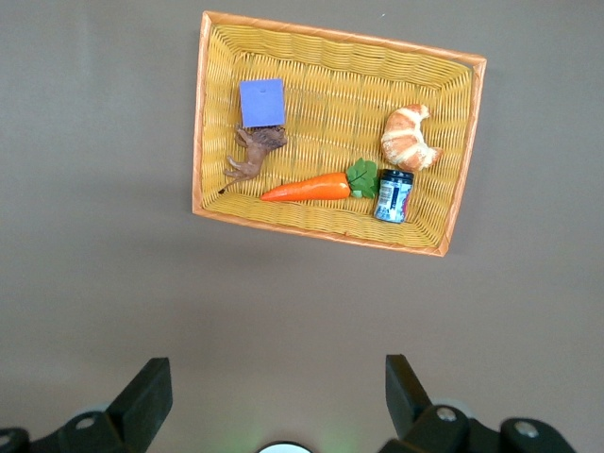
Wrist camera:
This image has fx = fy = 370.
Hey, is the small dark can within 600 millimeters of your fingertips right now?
yes
